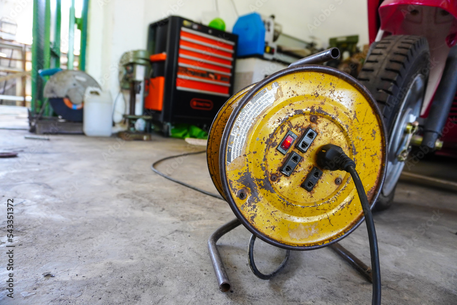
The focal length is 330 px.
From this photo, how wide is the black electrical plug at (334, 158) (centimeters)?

4.1

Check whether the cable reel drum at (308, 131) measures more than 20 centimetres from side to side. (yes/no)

yes

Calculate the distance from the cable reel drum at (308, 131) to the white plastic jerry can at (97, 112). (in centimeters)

188.0

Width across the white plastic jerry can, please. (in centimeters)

18.8

